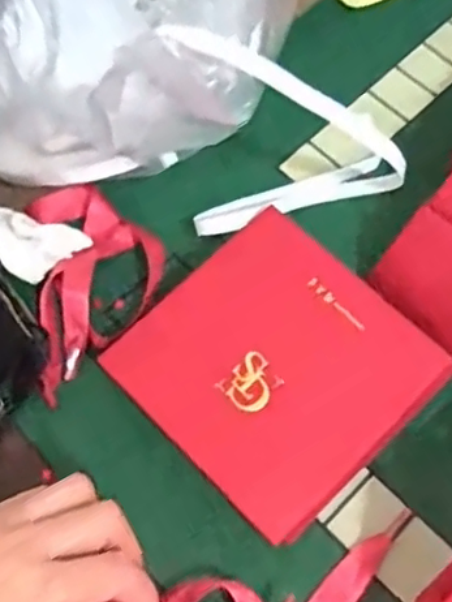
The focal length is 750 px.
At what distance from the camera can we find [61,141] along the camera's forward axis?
0.442m

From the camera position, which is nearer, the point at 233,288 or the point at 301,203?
the point at 233,288

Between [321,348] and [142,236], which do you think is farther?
[142,236]

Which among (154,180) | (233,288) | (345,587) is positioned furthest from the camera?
(154,180)

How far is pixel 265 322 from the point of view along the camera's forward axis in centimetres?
42.6

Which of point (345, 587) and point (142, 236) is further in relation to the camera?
point (142, 236)

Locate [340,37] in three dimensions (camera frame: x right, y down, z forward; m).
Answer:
(0.084, -0.192, 0.542)

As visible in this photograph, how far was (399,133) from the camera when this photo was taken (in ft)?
1.687

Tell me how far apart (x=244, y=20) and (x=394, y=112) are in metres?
0.183

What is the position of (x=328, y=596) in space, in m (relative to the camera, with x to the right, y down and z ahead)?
(0.053, 0.153, 0.390)

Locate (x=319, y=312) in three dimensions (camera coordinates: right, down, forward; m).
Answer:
(0.053, 0.006, 0.426)

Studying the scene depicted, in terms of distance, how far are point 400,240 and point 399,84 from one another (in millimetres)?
152

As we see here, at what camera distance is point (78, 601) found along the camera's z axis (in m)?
0.321

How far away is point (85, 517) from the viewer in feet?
1.115

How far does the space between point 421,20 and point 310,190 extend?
6.88 inches

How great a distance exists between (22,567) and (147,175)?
24.8cm

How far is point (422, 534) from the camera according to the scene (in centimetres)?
40.8

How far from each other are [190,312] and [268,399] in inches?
2.61

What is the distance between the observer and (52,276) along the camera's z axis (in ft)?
1.505

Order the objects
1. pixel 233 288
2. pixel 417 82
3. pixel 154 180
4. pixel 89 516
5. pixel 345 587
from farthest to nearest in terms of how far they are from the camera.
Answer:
pixel 417 82, pixel 154 180, pixel 233 288, pixel 345 587, pixel 89 516

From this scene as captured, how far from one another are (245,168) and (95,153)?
10.1 centimetres

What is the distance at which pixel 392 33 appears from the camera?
54.7cm

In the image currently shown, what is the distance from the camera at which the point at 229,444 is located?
0.407m
